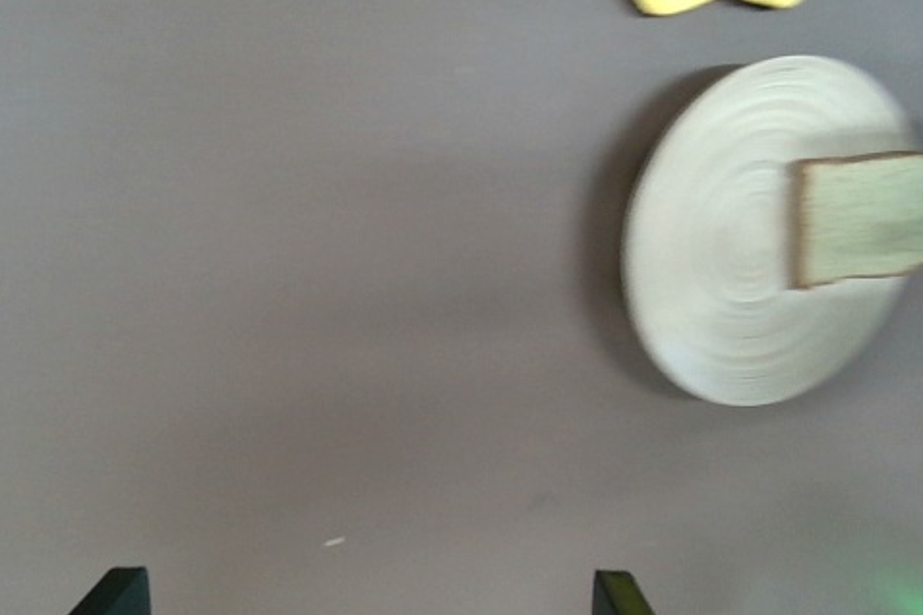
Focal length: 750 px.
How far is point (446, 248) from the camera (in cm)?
59.6
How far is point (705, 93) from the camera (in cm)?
58.2
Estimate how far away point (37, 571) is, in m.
0.562
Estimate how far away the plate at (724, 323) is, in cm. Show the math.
Actual size: about 29.6 cm
Opposite edges: (753, 404), (777, 59)
Size in the image = sqrt((777 - 753)^2 + (404 - 59)^2) = 346 px
Distance from the camera = focal length * actual size / size in the image = 750 * 29.6 / 346 = 64.2 cm
